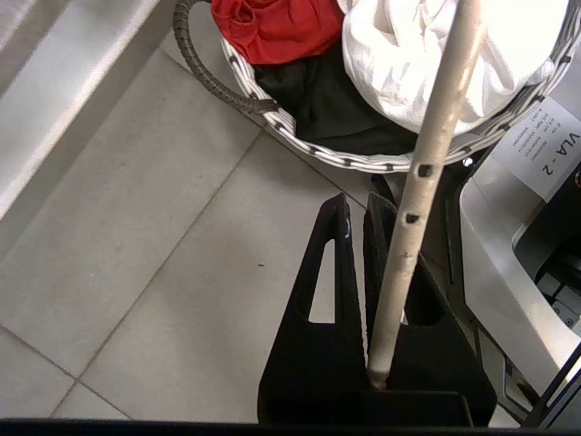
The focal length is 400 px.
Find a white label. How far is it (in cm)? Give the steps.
Pixel: (542, 147)
Edge pixels: (518, 178), (570, 113)
Size in pixels = √((570 − 518)² + (178 − 113)²) = 83 px
Actual size ≈ 10.0 cm
Depth = focal length × actual size ÷ size in pixels = 400 × 10.0 ÷ 83 = 48.2 cm
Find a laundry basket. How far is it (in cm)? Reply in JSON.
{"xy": [252, 102], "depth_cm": 38.0}
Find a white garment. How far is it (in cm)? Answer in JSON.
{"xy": [394, 29], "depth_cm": 33.5}
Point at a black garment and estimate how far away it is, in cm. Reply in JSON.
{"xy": [308, 83], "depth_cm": 40.8}
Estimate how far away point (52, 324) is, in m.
0.743
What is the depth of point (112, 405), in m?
0.761
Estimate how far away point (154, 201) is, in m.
0.727
